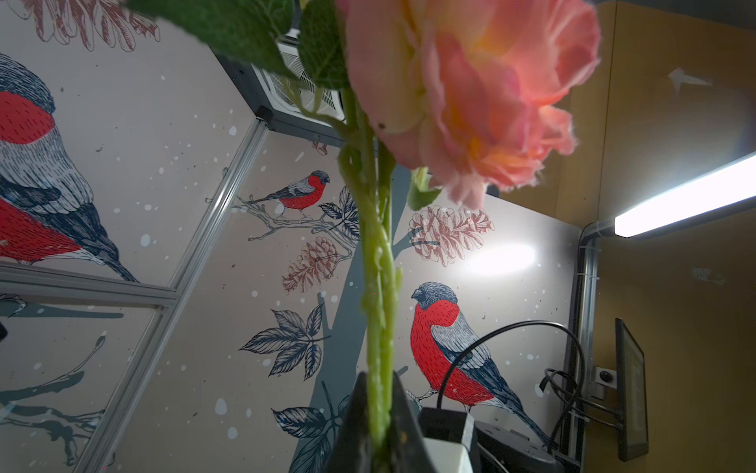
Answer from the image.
**fingertips—the long green stems at (378, 287) distance (mm)?**
41mm

**Should the end effector go left or right so it's aligned with the lowest rose at (471, 102)?**
right

**Depth to the lowest rose at (471, 102), please. Use mm.**
60mm

